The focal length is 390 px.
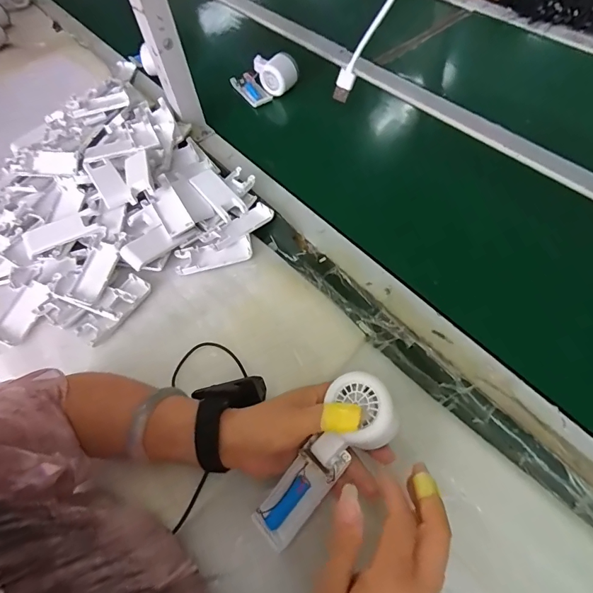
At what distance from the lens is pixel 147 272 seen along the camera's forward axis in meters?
0.525

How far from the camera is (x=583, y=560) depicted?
0.334 metres

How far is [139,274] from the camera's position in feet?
1.721

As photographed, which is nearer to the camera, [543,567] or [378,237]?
[543,567]

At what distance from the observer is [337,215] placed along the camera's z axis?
2.902ft

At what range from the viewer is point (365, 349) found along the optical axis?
0.448 meters

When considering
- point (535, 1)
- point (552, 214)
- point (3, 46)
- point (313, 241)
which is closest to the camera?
point (313, 241)

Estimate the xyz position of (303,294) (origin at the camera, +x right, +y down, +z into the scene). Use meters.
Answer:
(0.009, -0.003, 0.486)

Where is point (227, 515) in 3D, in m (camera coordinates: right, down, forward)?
(-0.066, 0.209, 0.375)

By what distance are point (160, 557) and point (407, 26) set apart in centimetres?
114.5

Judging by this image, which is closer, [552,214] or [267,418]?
[267,418]

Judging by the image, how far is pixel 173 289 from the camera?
51.7cm

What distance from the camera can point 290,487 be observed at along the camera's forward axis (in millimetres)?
345

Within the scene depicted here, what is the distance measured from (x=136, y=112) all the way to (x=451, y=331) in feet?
1.974

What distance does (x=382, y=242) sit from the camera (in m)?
0.862

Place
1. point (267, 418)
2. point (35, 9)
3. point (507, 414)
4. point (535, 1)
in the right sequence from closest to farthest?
1. point (267, 418)
2. point (507, 414)
3. point (535, 1)
4. point (35, 9)

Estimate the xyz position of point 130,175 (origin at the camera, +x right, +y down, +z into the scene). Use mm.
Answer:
(-236, -172, 560)

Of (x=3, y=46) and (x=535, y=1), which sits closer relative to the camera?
(x=535, y=1)

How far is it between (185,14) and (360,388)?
3.862 feet

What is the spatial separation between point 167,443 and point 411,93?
2.385 feet

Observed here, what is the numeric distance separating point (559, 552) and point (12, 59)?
129.3 cm

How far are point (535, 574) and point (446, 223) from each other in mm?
615

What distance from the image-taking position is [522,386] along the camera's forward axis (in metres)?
0.421
